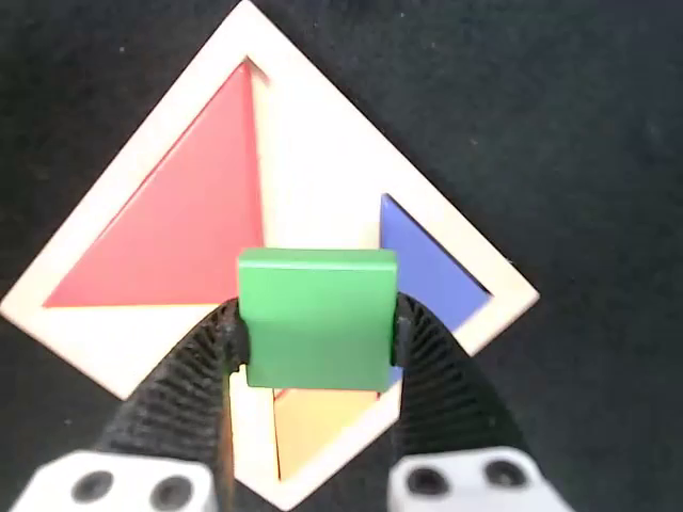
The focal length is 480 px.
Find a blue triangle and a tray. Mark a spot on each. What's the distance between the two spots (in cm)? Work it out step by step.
Blue triangle: pixel (428, 261), depth ≈ 16.0 cm
Tray: pixel (319, 170), depth ≈ 15.0 cm
Offset across the image ≈ 4.6 cm
Depth offset = 16.0 - 15.0 = 1.0 cm
Total distance = √(offset across the image² + depth offset²) = √(4.6² + 1.0²) = 4.7 cm
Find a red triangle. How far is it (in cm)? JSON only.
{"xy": [176, 228], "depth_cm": 15.3}
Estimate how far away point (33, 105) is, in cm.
14.1
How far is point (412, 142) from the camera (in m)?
0.150
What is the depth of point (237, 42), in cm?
13.7
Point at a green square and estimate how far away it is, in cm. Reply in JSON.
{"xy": [317, 308], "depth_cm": 12.2}
